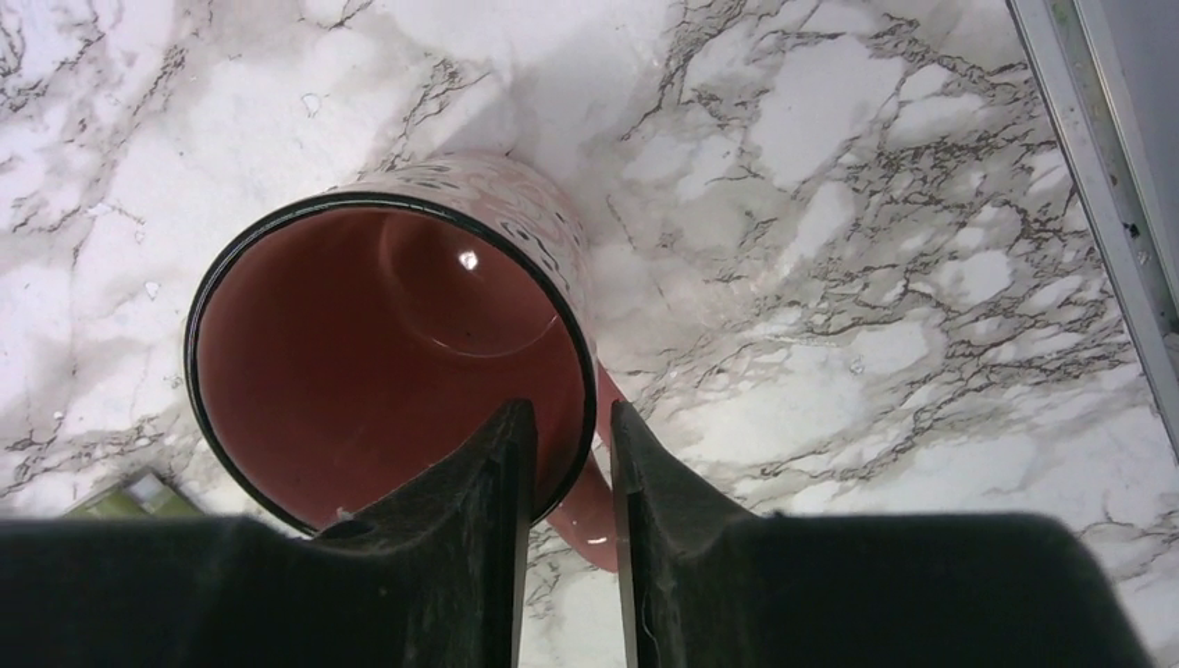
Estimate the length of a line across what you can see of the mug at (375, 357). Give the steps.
Actual span ~ 8.4 cm
Endpoints: (185, 353), (597, 363)
Apparent span = sqrt((597 - 185)**2 + (363 - 353)**2) = 412 px
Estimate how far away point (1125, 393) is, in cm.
26.0
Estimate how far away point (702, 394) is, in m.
0.258
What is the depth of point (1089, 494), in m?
0.278
